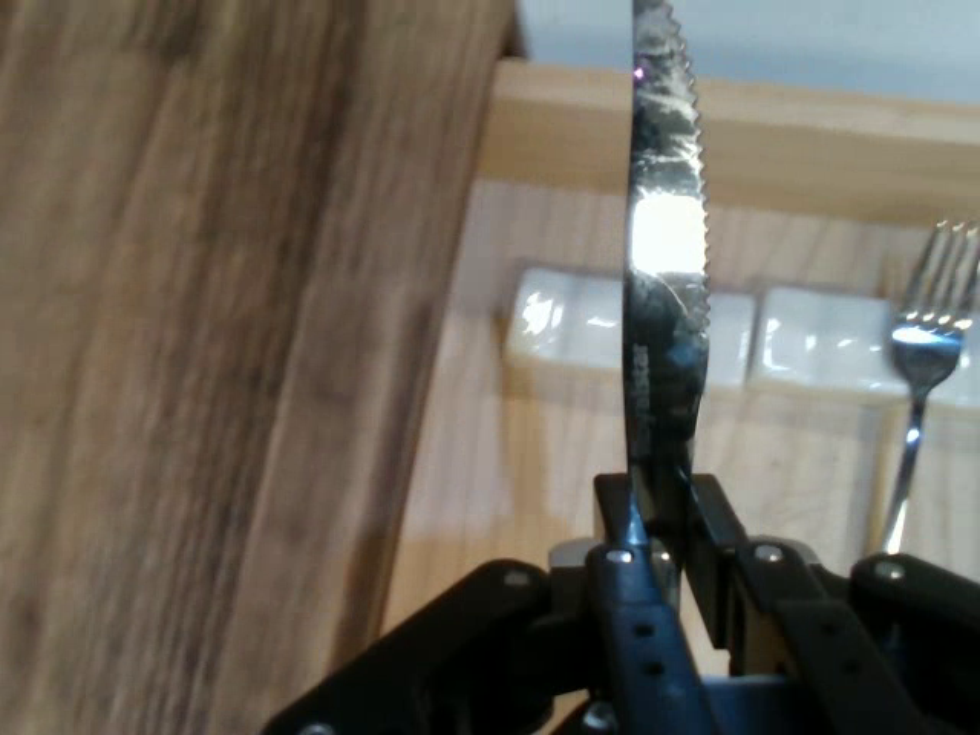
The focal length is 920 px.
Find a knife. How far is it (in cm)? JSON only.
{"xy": [665, 282], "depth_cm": 15.7}
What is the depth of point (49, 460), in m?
0.339
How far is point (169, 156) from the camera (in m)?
0.357
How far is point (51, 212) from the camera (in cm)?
36.1
